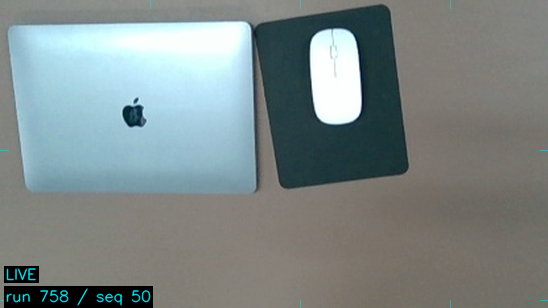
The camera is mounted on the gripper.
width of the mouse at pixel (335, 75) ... 0.059 meters
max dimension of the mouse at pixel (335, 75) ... 0.114 meters
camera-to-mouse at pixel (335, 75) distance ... 0.606 meters
